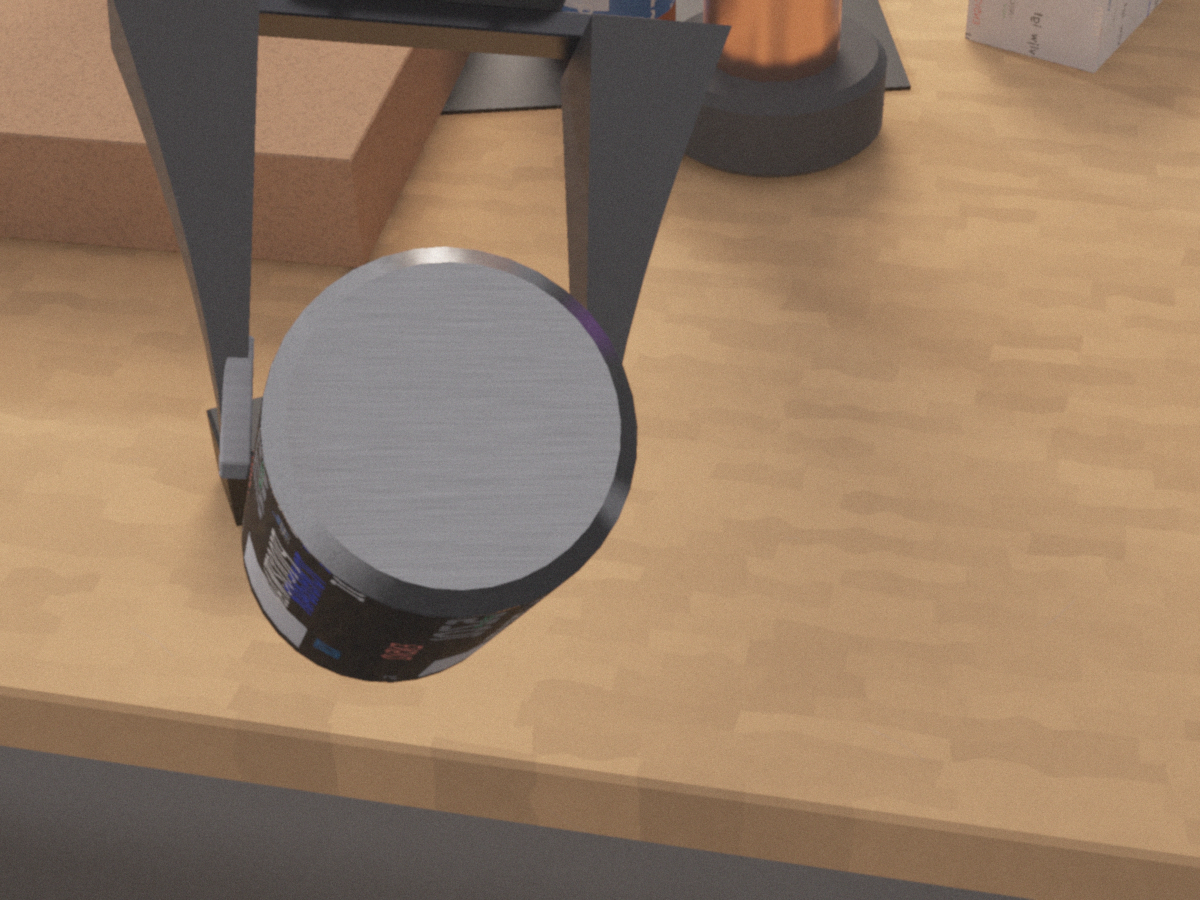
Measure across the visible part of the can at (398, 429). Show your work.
Physical size ≈ 6.5 cm
Edge pixels: (304, 309), (535, 603)
Size in the image = √((535 - 304)² + (603 - 309)²) = 374 px
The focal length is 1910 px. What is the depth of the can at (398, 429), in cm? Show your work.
Distance = focal length × physical size / size in the image = 1910 × 6.5 / 374 = 33.2 cm
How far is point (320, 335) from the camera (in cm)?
32.7
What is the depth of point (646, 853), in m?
1.496
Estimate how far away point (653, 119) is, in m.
0.400
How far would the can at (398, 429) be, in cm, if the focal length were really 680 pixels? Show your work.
Distance = focal length × physical size / size in the image = 680 × 6.5 / 374 = 11.8 cm
